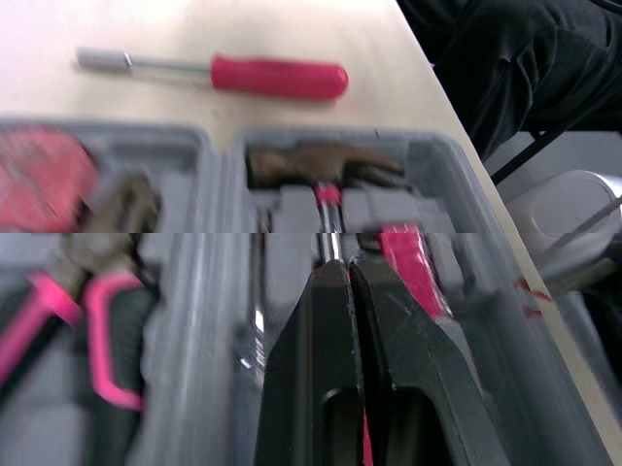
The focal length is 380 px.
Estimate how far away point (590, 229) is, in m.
0.286
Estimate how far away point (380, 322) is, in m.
0.065
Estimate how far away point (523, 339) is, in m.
0.136
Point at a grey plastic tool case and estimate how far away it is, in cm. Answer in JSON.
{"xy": [195, 424], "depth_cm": 10.7}
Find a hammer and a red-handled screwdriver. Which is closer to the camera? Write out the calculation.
Hammer: at (323, 165), depth: about 17.7 cm
Red-handled screwdriver: at (286, 78), depth: about 23.9 cm
Depths: 17.7 < 23.9
Answer: hammer
